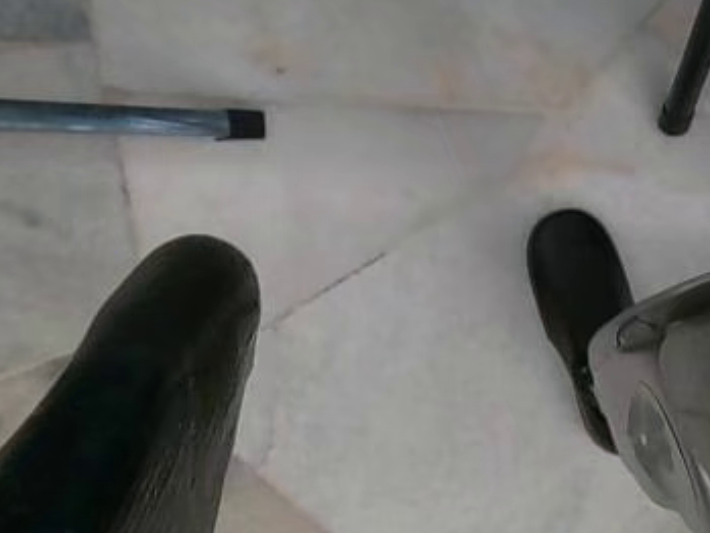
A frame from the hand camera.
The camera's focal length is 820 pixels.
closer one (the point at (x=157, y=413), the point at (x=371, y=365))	the point at (x=157, y=413)
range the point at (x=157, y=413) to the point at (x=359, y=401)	0.529 meters
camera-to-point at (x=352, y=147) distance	0.580 meters
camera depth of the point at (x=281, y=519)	0.595 meters
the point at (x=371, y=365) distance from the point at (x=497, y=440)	0.106 meters
